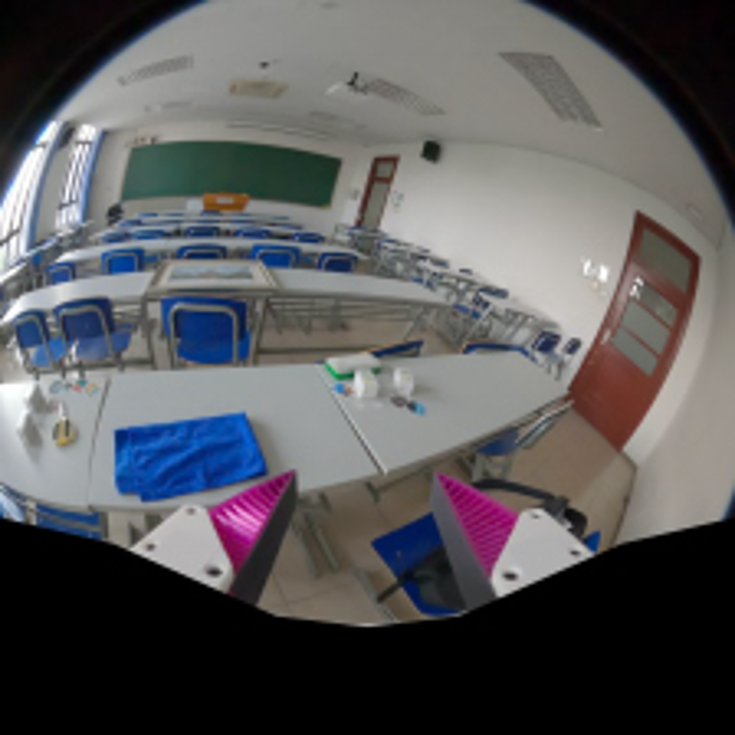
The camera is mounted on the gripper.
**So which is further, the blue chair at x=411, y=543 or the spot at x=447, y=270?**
The spot at x=447, y=270.

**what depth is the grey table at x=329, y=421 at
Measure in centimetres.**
64.8 cm.

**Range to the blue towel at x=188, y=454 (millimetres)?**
427 mm.

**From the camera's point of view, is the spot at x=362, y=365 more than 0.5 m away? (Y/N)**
Y.

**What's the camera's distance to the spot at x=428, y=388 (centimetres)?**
88.5 cm.

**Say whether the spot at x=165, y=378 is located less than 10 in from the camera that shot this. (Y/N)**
N.

